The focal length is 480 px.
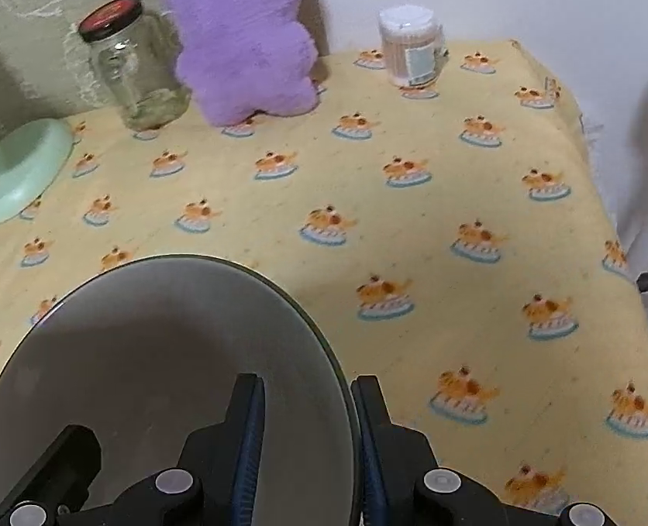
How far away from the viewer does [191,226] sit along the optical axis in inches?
15.53

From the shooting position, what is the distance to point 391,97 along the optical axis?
1.452ft

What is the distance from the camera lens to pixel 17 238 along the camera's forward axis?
437 mm

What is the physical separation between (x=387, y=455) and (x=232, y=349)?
0.063m

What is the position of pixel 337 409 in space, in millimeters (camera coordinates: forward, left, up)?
(101, -3, -32)

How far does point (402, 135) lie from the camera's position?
1.343 feet

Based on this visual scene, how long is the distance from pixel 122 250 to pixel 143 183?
8.0 cm

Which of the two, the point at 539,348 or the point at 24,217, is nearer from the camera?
the point at 539,348

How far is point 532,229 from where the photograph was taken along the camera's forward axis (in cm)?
33.3

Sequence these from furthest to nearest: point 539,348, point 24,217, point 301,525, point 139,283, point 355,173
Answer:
point 24,217, point 355,173, point 539,348, point 139,283, point 301,525

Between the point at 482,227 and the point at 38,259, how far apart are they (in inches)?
16.06

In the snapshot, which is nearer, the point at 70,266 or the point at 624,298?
the point at 624,298

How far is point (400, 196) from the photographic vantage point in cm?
37.1

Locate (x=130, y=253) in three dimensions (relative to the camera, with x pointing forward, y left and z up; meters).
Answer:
(0.392, 0.168, 0.008)

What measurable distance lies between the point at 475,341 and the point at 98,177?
0.400m

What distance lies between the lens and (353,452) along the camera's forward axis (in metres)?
0.093

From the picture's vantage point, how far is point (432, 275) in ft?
1.077

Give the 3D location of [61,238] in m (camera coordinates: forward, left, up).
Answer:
(0.423, 0.260, 0.025)

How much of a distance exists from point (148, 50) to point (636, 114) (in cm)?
64.4

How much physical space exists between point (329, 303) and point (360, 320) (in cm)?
2.6

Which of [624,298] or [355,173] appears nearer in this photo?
[624,298]

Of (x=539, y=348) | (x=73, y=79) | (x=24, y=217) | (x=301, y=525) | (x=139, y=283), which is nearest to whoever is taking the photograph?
(x=301, y=525)

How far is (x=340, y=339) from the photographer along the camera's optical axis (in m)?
0.313
